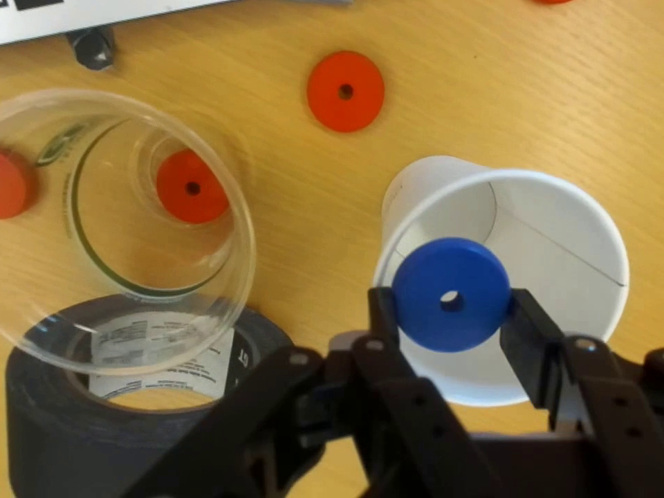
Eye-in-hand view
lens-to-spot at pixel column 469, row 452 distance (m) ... 0.081
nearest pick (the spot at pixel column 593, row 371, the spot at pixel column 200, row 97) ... spot at pixel column 593, row 371
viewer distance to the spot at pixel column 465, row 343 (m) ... 0.164
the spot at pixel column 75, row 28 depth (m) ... 0.221
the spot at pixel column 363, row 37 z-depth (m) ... 0.241
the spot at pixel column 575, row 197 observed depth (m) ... 0.160
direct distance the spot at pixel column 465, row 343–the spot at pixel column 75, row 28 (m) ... 0.204
